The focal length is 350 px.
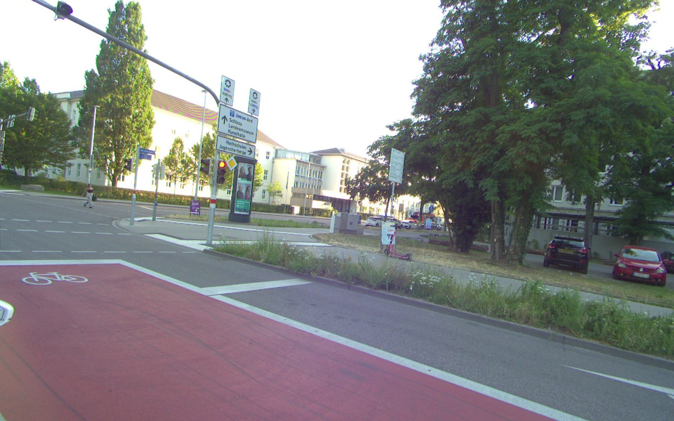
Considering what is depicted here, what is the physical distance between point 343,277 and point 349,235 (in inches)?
544

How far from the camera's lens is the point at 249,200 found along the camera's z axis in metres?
24.3

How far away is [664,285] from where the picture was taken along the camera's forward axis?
14.9m

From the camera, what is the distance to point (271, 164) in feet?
250

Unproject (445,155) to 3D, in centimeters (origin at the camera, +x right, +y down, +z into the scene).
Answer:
(517, -296, 1668)

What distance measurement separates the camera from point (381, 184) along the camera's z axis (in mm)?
35067

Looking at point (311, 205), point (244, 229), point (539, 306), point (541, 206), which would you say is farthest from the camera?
point (311, 205)

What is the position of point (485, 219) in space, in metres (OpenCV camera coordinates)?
(8.70, -0.03, 20.46)

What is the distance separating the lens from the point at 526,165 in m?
13.0

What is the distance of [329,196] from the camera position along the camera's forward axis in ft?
216

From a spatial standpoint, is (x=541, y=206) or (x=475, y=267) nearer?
(x=475, y=267)

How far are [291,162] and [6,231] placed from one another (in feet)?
213

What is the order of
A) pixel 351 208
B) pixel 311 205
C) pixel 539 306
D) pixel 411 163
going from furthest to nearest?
pixel 351 208, pixel 311 205, pixel 411 163, pixel 539 306

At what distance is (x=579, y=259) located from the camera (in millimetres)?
16280

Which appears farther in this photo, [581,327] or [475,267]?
[475,267]

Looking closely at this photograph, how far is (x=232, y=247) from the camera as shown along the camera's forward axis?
10695mm

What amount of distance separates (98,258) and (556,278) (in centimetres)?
1426

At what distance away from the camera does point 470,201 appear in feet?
64.0

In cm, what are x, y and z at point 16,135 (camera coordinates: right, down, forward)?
(-3217, -808, 3458)

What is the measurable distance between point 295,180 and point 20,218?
61384 mm

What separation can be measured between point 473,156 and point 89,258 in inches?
533

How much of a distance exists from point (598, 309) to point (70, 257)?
1055 cm

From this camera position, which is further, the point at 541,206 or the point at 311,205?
the point at 311,205
